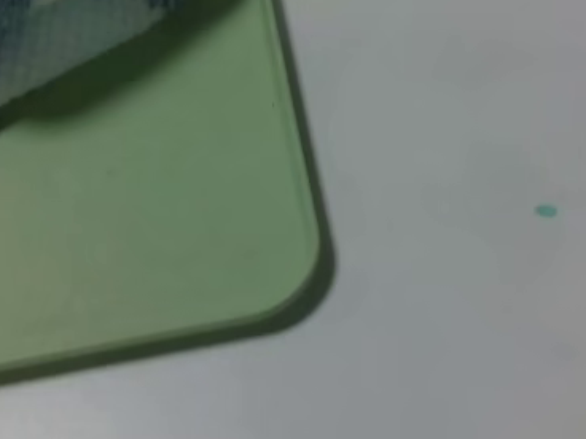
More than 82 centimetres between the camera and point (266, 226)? No.
